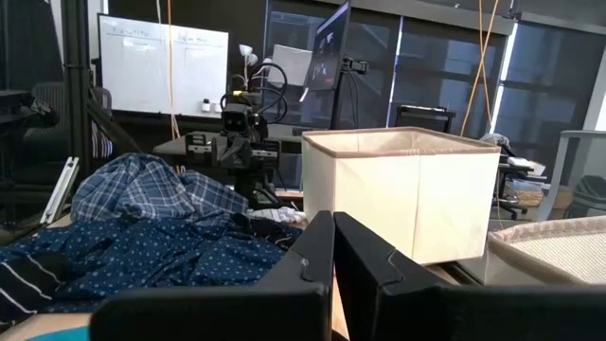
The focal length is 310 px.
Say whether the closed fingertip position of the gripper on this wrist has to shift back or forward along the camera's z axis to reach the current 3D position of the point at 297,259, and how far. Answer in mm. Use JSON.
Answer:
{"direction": "back", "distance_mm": 41}

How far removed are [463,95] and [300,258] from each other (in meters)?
4.60

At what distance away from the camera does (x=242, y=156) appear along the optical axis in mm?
581

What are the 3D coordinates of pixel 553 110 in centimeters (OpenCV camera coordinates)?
(349.3, -87.8, 433.9)

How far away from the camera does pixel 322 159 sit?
20.11 inches

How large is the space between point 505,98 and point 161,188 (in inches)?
188.49

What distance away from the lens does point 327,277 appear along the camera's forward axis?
0.203 ft

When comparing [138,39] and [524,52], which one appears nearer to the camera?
[138,39]

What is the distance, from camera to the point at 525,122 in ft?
14.09

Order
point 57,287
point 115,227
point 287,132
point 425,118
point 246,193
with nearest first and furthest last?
point 57,287 → point 115,227 → point 246,193 → point 287,132 → point 425,118

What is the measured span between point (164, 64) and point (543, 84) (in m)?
4.84

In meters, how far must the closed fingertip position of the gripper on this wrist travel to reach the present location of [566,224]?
0.17

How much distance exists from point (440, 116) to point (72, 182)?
259.5 centimetres

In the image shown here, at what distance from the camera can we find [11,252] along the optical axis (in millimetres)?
396

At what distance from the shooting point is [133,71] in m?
2.72

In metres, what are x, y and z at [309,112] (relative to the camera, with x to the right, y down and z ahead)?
(0.001, -0.631, 3.254)

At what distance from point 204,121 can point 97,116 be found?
2326mm

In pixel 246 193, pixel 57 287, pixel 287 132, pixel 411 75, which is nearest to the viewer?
pixel 57 287

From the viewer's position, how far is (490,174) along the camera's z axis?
1.793 feet

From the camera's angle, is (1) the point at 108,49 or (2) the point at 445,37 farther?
(2) the point at 445,37

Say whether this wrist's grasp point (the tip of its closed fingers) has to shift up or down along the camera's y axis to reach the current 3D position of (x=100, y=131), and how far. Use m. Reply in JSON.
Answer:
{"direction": "up", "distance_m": 0.113}

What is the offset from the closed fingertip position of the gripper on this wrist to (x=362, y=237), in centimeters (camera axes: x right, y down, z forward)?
(0.4, -0.1, -2.7)

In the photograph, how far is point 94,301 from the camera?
1.189ft

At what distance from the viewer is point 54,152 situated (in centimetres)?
187.6

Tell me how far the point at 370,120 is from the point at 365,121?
0.07 metres

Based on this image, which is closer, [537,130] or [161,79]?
[161,79]

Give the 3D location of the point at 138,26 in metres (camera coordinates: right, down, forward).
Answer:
(-1.504, -1.285, 2.677)
